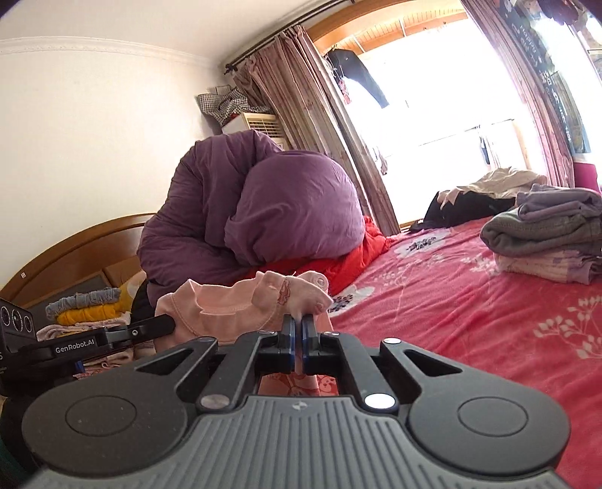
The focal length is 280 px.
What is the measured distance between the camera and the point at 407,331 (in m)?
0.442

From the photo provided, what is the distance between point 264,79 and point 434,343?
2633 mm

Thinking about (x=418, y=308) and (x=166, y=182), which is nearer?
(x=418, y=308)

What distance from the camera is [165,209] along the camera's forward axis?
3.089ft

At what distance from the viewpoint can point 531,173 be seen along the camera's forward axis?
786 millimetres

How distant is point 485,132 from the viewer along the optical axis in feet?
8.309

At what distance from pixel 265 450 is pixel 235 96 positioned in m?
2.695

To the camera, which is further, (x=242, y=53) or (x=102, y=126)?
(x=242, y=53)

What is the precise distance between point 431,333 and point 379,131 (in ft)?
10.967

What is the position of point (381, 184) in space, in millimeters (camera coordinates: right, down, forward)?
(692, -574, 2192)

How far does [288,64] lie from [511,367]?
2.620 m

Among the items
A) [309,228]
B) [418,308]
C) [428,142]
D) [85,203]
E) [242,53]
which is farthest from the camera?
[428,142]

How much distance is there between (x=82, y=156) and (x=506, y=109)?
4014 millimetres

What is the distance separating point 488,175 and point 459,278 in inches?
30.08

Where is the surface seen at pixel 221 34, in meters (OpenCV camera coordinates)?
(-0.717, -2.067, 1.962)

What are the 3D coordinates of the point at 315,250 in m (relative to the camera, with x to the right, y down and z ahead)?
(0.050, -0.011, 0.787)

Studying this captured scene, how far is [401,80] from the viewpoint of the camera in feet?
9.303

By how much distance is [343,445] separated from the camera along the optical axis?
4.4cm

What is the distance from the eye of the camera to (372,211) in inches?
89.17

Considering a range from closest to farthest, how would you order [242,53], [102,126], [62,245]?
1. [62,245]
2. [102,126]
3. [242,53]

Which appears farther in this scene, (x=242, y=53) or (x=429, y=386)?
(x=242, y=53)

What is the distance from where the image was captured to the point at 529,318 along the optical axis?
0.981ft

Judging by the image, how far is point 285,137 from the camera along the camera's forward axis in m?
2.333
